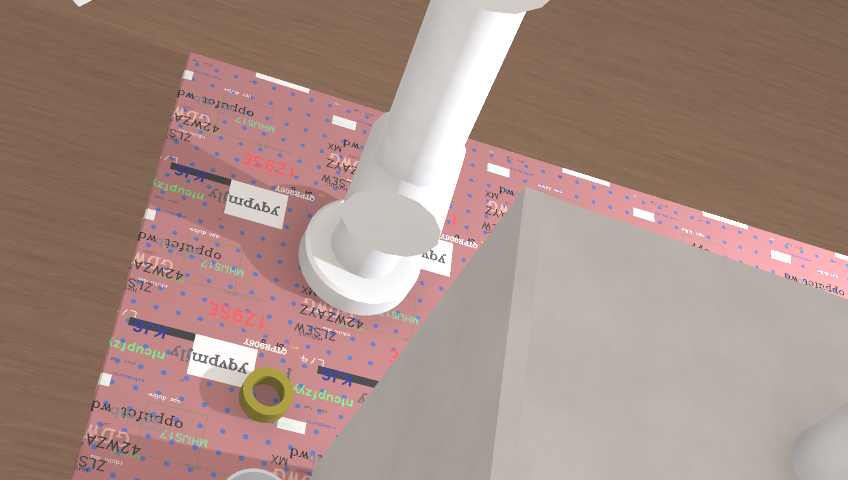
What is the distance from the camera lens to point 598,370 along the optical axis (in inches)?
29.85

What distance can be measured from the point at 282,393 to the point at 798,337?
564 mm

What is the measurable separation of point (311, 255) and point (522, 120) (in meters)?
1.535

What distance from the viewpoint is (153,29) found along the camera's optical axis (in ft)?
8.348

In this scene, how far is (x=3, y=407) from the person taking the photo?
2042mm

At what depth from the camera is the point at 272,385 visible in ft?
4.072

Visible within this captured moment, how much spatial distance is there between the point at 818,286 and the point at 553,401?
94.0cm

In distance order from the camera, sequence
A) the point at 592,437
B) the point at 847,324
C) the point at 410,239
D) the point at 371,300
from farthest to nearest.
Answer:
the point at 371,300 > the point at 410,239 > the point at 847,324 > the point at 592,437

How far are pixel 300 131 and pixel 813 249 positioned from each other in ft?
2.224

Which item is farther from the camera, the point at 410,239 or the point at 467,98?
the point at 410,239

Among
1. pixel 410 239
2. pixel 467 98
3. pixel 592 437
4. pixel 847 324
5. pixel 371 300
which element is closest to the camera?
pixel 592 437

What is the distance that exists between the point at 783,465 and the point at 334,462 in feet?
1.535

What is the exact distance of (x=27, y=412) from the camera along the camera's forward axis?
2.051 metres

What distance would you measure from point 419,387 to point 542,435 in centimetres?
20.5

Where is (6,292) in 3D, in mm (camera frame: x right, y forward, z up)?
(-712, 2145, -90)

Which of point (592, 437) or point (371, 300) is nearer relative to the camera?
point (592, 437)

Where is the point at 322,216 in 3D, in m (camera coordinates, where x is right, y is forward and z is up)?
(-0.107, 1.326, 0.025)

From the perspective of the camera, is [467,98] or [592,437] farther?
[467,98]

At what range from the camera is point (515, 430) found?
716 millimetres

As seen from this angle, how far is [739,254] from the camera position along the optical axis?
1557mm

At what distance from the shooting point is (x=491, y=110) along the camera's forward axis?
2753mm

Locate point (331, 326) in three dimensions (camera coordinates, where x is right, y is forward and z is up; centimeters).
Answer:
(-9.6, 130.2, -9.0)

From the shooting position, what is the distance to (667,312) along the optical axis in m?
0.800
